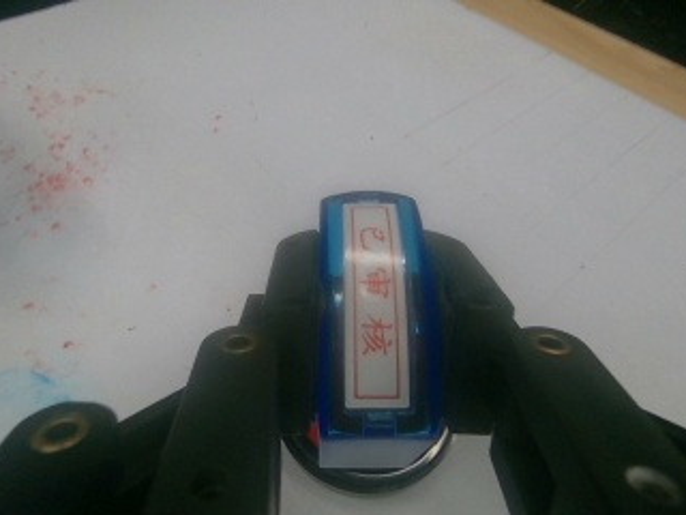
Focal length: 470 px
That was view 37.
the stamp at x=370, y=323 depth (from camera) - 3 inches
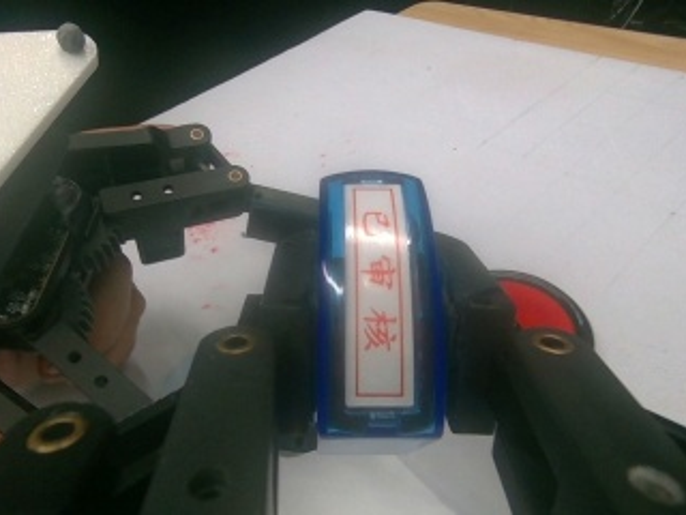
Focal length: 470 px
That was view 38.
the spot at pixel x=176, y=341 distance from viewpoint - 9 inches
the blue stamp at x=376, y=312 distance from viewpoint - 3 inches
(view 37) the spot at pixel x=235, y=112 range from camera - 11 inches
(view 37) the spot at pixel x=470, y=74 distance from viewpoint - 12 inches
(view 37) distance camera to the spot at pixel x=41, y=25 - 13 inches
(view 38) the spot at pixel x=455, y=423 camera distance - 3 inches
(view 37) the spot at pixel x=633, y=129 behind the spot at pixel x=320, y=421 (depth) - 8 inches
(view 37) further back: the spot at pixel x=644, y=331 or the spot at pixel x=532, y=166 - the spot at pixel x=532, y=166
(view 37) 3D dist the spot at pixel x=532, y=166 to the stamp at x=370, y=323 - 9 inches
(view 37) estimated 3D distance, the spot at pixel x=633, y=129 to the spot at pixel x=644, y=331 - 6 inches
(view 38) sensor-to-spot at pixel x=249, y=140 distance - 15 inches
